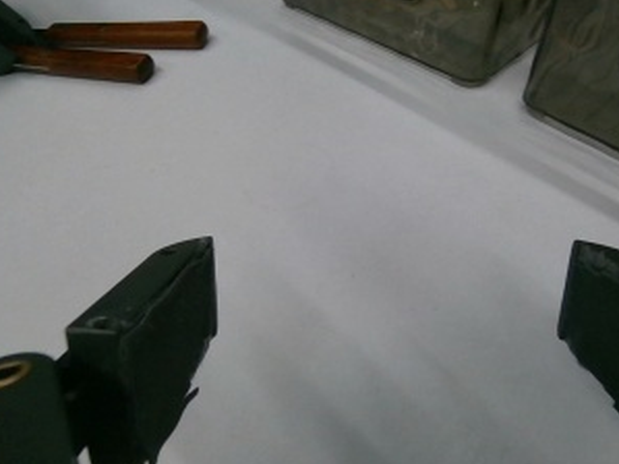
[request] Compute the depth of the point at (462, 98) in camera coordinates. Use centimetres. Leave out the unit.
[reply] 20.5
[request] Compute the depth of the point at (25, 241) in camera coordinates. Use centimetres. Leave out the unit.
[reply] 18.3
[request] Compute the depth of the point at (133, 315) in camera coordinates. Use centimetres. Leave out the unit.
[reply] 6.6
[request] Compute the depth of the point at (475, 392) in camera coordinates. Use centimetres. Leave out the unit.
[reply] 12.3
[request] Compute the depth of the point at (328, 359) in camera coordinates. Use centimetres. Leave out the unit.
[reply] 13.5
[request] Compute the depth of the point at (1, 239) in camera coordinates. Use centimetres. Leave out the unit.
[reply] 18.5
